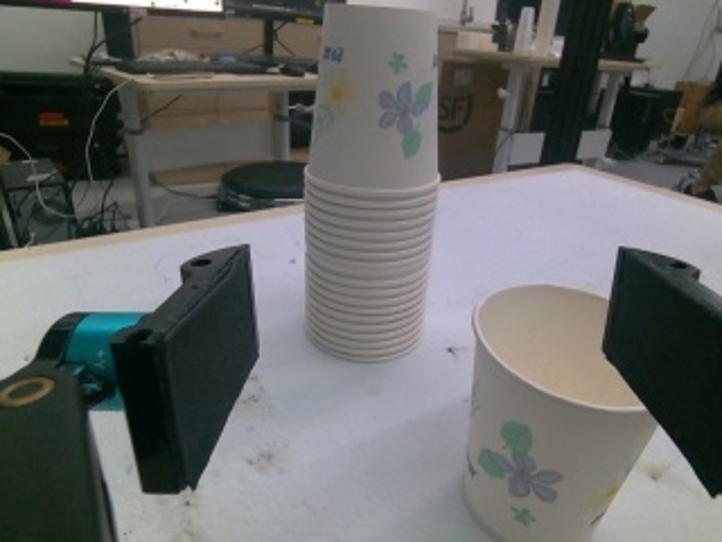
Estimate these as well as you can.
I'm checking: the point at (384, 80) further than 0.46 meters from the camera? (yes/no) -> no
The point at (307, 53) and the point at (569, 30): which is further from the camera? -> point at (307, 53)
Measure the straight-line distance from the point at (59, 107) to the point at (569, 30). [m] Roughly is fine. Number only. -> 2.2
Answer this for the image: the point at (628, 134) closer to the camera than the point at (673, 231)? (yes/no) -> no
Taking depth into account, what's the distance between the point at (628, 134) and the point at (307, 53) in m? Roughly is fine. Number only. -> 2.5
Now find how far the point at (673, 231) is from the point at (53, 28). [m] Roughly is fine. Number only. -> 2.9
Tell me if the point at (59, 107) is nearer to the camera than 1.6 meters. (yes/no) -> no
